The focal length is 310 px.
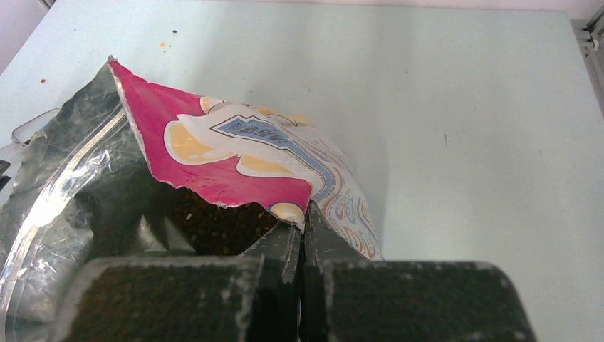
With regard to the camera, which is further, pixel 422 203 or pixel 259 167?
pixel 422 203

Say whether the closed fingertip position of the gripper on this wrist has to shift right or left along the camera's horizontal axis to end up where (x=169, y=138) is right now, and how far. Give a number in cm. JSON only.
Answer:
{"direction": "left", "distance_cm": 6.2}

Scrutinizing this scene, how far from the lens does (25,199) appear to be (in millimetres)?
173

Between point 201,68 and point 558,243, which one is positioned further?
point 201,68

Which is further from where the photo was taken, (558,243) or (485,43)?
(485,43)

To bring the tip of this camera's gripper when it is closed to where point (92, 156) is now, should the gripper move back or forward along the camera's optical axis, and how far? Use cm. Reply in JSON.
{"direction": "forward", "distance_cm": 2.6}

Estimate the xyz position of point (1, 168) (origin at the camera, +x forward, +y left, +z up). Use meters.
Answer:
(0.349, 0.348, 0.004)

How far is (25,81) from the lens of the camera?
1.965 ft

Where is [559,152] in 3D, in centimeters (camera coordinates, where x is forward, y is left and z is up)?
(46.3, -39.0, 3.0)

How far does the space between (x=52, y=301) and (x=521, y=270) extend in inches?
19.07

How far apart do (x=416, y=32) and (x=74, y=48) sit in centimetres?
69.8

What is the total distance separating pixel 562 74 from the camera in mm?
527

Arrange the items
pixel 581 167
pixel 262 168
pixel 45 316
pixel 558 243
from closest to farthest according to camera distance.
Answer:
pixel 262 168, pixel 45 316, pixel 558 243, pixel 581 167

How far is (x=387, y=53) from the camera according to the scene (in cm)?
57.1

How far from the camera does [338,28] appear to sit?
0.608 metres

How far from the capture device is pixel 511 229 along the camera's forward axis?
0.417 metres

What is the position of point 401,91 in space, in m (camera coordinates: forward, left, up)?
(0.531, -0.168, 0.140)

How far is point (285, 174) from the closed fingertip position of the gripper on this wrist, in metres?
0.023

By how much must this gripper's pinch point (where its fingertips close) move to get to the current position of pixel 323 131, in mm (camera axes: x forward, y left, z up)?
(357, -31, 85)

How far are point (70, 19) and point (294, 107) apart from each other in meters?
0.571

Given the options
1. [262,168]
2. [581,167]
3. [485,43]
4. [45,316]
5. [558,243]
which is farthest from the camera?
[485,43]

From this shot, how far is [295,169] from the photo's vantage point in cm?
14.0

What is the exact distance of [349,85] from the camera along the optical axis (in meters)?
0.544

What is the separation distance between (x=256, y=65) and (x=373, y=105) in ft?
0.763

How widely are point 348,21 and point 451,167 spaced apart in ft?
1.182

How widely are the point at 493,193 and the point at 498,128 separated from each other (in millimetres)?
117

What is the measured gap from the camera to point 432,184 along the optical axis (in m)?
0.453
